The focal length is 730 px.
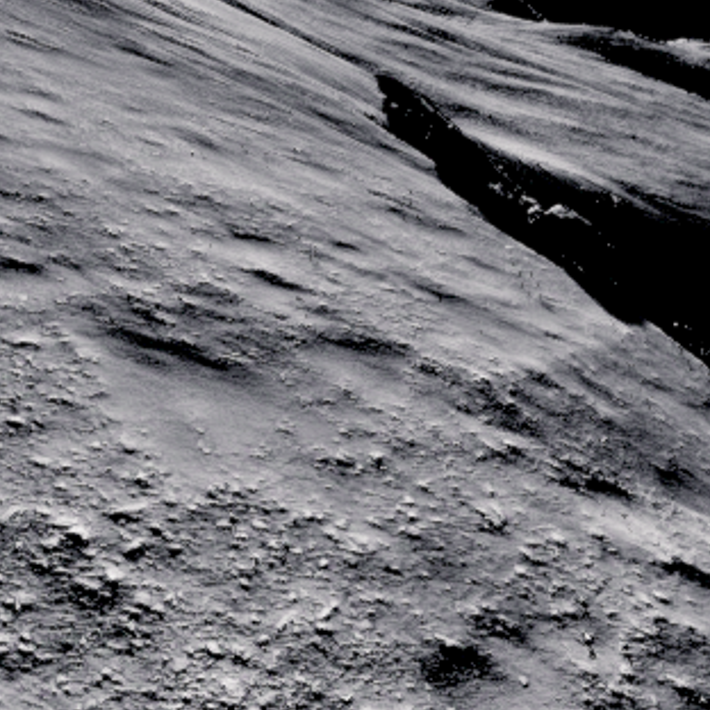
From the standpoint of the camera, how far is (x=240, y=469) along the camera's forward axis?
412 cm

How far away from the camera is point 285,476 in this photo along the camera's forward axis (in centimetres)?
422

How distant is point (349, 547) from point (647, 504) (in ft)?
10.3

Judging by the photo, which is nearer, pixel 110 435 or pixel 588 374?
pixel 110 435

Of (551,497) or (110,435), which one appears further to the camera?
(551,497)

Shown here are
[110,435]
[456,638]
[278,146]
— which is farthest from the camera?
[278,146]

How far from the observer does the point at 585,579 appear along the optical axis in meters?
4.42

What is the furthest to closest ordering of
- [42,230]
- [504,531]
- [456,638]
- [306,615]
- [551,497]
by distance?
[42,230] > [551,497] > [504,531] > [456,638] > [306,615]

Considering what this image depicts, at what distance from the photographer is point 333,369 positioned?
18.3 ft

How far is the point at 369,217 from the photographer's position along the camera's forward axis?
986cm

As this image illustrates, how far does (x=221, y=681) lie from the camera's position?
113 inches

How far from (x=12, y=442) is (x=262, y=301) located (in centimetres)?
292

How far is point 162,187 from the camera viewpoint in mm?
7883

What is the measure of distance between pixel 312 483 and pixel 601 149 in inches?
3469

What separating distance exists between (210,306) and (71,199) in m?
2.09

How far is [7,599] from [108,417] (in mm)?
1435

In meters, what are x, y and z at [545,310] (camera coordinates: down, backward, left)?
(-0.51, -9.32, -2.27)

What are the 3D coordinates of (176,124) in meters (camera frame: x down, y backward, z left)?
(-3.28, -10.42, 2.60)

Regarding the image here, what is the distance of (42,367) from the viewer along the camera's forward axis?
4282 millimetres

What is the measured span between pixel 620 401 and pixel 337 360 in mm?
3490

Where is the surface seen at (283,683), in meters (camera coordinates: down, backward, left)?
(1.40, -2.98, 0.31)

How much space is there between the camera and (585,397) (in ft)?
24.3
